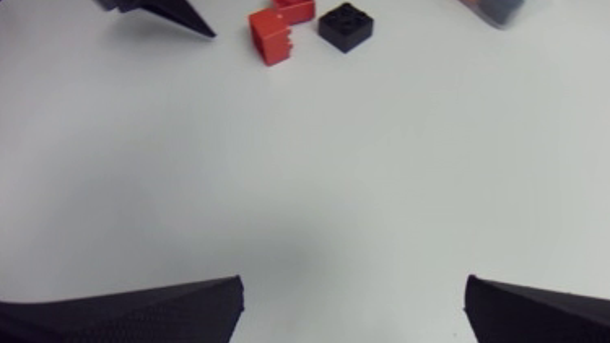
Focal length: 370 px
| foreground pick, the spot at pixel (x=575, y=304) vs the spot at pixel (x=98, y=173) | The spot at pixel (x=575, y=304). |
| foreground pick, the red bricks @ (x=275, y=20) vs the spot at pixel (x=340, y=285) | The spot at pixel (x=340, y=285). |
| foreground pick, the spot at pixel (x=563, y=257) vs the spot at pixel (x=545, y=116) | The spot at pixel (x=563, y=257). |
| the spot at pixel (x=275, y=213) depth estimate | 22.8 cm. |
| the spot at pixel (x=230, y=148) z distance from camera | 25.0 cm. |
